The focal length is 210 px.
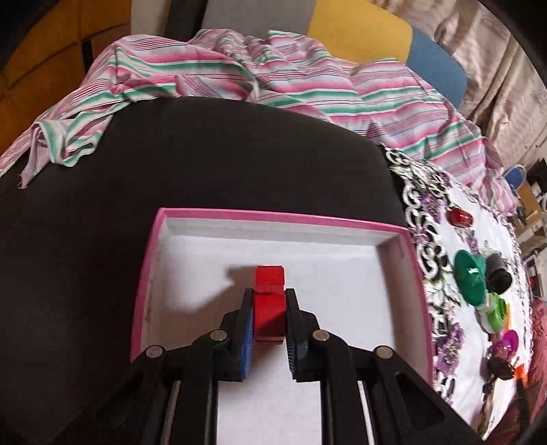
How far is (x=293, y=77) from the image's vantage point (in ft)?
1.175

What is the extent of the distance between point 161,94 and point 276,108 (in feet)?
0.596

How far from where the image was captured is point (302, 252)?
154mm

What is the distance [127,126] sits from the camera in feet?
0.666

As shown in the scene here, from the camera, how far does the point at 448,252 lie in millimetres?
191

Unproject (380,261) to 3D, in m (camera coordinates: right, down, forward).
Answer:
(0.096, 0.019, 0.162)

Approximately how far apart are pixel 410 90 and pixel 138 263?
28.52 inches

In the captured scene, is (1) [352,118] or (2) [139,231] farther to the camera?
(1) [352,118]

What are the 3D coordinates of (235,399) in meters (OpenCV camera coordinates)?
(-0.020, 0.098, 0.101)

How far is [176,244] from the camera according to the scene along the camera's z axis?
140mm

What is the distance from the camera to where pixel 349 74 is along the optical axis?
0.419m

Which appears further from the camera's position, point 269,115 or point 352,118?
point 352,118

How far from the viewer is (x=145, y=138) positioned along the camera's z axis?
0.195 metres

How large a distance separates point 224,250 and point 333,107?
404 mm

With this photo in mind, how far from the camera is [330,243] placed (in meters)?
0.158

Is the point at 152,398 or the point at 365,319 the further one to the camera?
the point at 365,319

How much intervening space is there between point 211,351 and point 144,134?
24.9cm

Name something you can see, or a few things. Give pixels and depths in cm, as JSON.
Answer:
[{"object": "pink-rimmed box", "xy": [273, 219], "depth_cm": 13.4}, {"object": "striped pink-and-green sheet", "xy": [239, 68], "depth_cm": 26.9}, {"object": "black cloth", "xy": [171, 164], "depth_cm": 18.2}]
